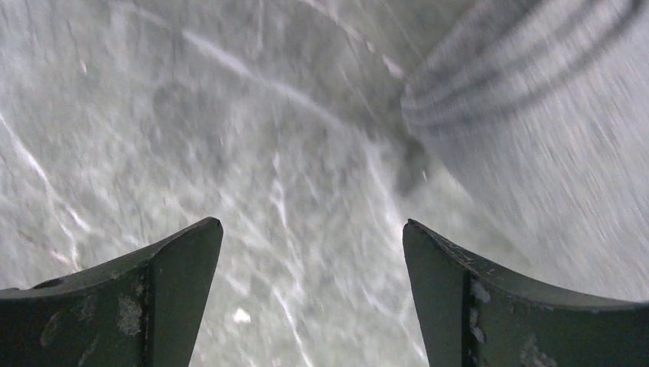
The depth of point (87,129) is 17.1 cm.
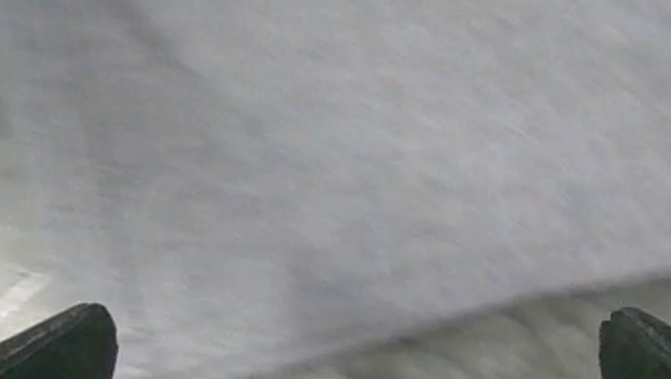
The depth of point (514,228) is 23.1 cm.
